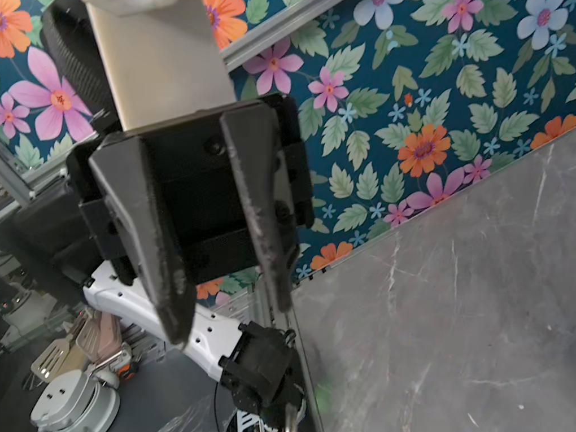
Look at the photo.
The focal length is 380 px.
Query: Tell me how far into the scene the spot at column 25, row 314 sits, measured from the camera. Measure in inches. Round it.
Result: Approximately 45 in
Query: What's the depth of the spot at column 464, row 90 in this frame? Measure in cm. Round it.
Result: Approximately 72 cm
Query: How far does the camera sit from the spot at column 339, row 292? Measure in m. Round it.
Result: Approximately 0.67 m
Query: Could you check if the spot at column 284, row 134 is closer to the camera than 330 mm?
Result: Yes
